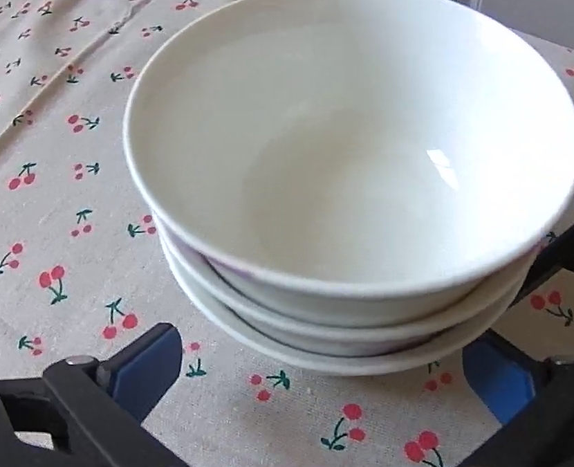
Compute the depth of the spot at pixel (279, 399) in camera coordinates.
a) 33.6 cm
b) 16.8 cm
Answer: b) 16.8 cm
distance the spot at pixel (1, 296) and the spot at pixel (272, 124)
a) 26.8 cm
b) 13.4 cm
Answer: b) 13.4 cm
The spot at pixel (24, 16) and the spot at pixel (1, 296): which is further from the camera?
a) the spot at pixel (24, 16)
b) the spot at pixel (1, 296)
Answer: a) the spot at pixel (24, 16)
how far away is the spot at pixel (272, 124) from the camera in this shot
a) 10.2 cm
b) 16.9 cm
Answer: b) 16.9 cm
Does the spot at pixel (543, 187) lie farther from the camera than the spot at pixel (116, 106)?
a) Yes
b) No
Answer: b) No
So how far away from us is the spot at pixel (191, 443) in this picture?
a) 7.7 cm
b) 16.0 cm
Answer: b) 16.0 cm
